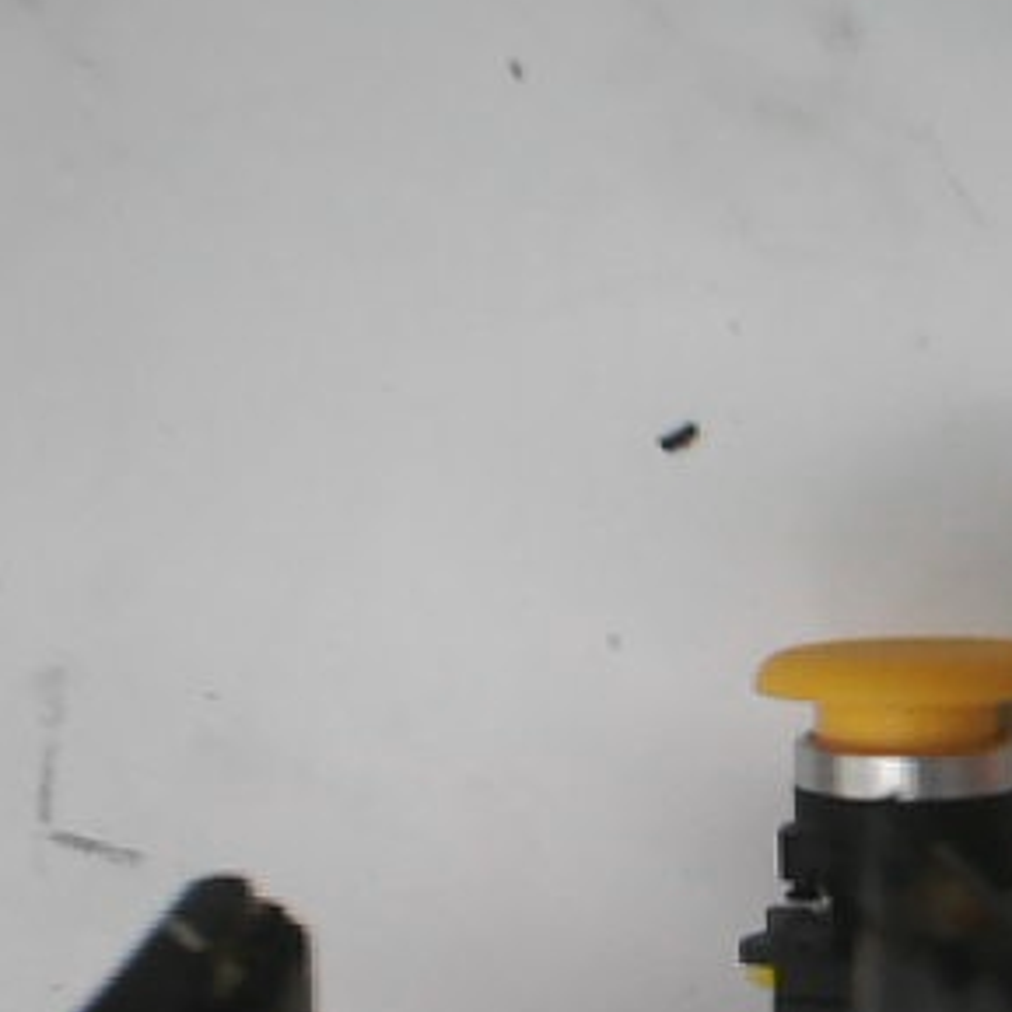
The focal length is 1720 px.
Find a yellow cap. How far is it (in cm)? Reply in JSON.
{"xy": [905, 698], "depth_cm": 21.2}
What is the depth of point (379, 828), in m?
0.26
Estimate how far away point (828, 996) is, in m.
0.21
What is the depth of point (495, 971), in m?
0.26
